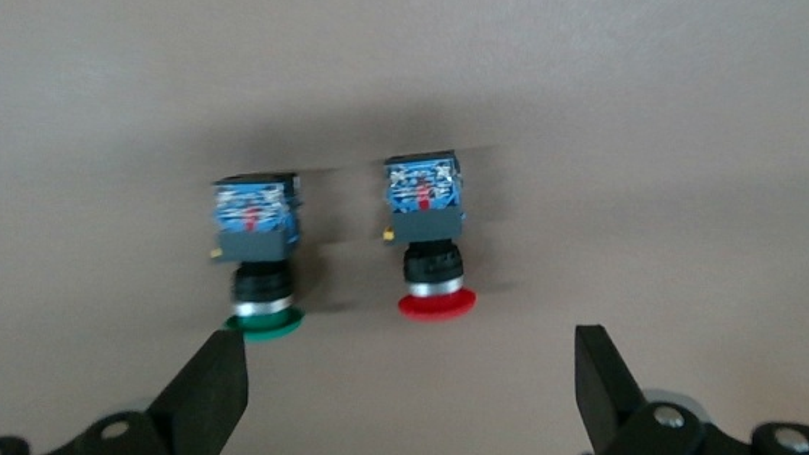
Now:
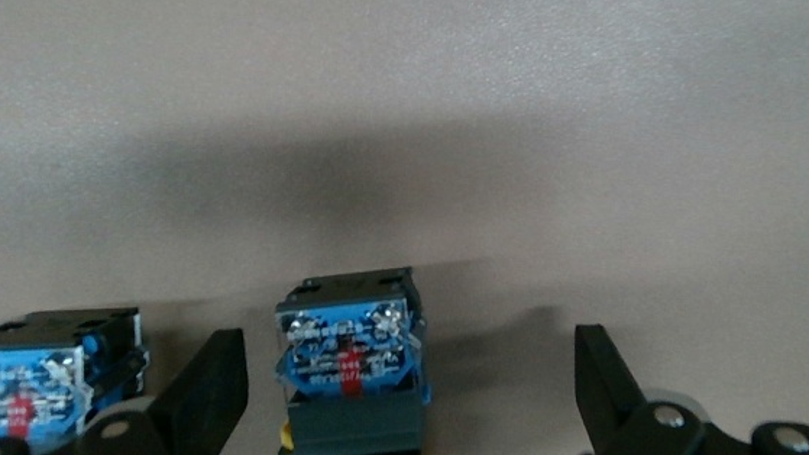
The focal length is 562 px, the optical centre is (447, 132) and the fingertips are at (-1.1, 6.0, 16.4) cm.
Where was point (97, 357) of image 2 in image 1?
[285, 192]
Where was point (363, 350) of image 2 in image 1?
[430, 184]
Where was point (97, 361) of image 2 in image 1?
[285, 194]
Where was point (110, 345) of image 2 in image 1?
[288, 188]
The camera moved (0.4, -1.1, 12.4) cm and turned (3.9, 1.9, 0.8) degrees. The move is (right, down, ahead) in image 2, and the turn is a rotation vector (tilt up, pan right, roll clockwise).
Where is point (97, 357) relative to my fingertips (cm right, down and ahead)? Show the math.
In image 1: (285, 192)
Lens distortion: small
With the camera's turn undone = (285, 192) rotated by (-3.9, -1.9, -0.8) degrees = (264, 234)
Shift in x = 264 − 97 = 167 px
Pixels from centre = 264 − 447 = -183 px
Depth = (focal length × move right − pixels from centre × move ahead) ÷ shift = (562 × 0.4 − (-183) × 12.4) ÷ 167 = (224.8 − (-2269.2)) ÷ 167 = 2494 ÷ 167 = 14.9 cm
Right of the camera ≈ -9.4 cm
Down from the camera ≈ 6.1 cm
Offset = (right, down, depth) − fingertips = (-9.4, 6.1, 14.9) − (-1.1, 6.0, 16.4) = (-8.3, 0.1, -1.5) cm
Between the fingers? no
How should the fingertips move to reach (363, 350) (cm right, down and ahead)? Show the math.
In image 1: (430, 184)
Lens distortion: small
With the camera's turn undone = (430, 184) rotated by (-3.9, -1.9, -0.8) degrees = (412, 223)
Shift in y = 223 − 350 = -127 px
Pixels from centre = 223 − 132 = 91 px
Depth = (focal length × move down − pixels from centre × move ahead) ÷ shift = (562 × (-1.1) − 91 × 12.4) ÷ (-127) = (-618.2 − 1128.4) ÷ (-127) = -1746.6 ÷ (-127) = 13.8 cm
Right of the camera = (x − centre x) × depth ÷ focal length = (363 − 447) × 13.8 ÷ 562 = -2.1 cm
Down from the camera = (y − centre y) × depth ÷ focal length = (350 − 132) × 13.8 ÷ 562 = 5.4 cm
Offset = (right, down, depth) − fingertips = (-2.1, 5.4, 13.8) − (-1.1, 6.0, 16.4) = (-1.0, -0.6, -2.6) cm
Between the fingers? yes
